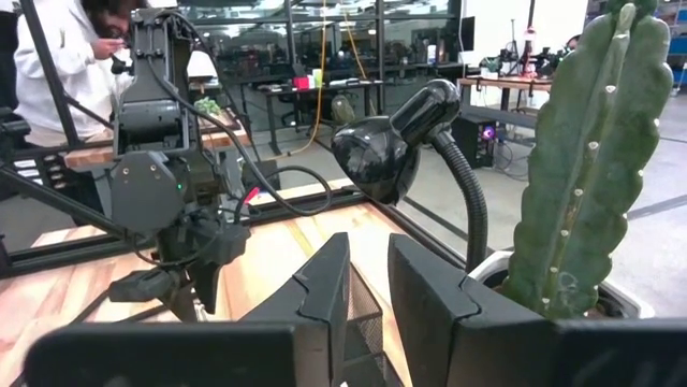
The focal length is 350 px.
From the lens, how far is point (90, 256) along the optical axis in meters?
0.644

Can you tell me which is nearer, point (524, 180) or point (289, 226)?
point (289, 226)

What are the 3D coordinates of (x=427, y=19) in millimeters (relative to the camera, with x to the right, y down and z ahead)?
(1091, -2152, 4397)

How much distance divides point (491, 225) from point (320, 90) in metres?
2.214

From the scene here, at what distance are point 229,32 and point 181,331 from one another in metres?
4.592

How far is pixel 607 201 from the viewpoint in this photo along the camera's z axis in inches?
8.97

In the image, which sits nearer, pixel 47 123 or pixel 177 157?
pixel 177 157

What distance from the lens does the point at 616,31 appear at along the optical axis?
0.202 m

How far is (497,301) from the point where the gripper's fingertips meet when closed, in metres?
0.047

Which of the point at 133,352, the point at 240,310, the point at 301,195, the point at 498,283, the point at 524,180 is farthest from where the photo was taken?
the point at 524,180

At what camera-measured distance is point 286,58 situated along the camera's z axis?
4.190 meters

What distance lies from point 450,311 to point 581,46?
23.2 centimetres

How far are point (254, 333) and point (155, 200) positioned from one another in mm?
318

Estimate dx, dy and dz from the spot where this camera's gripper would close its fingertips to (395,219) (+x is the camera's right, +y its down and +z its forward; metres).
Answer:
(0.101, 0.042, 0.612)

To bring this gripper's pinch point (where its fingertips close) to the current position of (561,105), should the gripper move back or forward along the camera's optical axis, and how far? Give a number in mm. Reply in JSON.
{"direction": "forward", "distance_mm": 125}

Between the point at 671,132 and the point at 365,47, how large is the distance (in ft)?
12.320

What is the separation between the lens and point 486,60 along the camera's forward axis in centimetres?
351.2

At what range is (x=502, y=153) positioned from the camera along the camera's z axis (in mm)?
3454

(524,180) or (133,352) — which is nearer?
(133,352)

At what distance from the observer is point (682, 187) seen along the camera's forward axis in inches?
111.26

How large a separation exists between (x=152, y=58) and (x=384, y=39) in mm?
4411

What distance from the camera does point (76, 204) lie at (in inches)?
24.30

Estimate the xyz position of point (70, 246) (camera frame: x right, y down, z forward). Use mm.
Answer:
(-522, 109, 666)

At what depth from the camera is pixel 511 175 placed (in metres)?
3.224

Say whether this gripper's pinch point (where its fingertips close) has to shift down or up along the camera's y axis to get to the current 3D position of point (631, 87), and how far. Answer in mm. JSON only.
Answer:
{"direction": "up", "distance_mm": 80}

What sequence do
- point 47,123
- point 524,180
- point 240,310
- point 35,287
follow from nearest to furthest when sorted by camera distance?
point 240,310
point 35,287
point 47,123
point 524,180

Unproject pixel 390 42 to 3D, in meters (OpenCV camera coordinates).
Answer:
(0.614, -1.863, 4.399)
